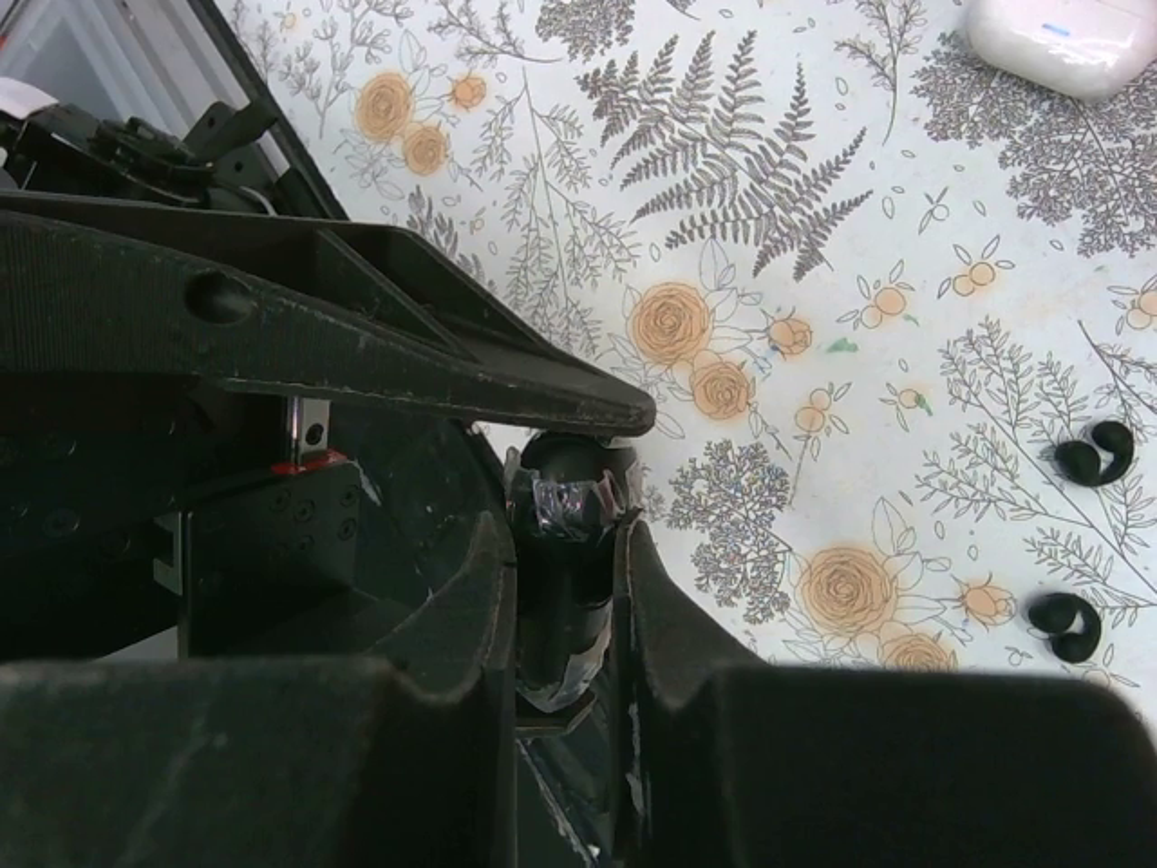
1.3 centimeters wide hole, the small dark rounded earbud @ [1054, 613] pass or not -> no
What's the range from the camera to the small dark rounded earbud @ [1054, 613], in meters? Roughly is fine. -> It's roughly 0.28 meters from the lens.
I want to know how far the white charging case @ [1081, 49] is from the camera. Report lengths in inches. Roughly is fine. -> The white charging case @ [1081, 49] sits about 10 inches away.
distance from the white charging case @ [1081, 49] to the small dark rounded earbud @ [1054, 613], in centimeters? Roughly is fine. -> Somewhere around 21 centimeters.
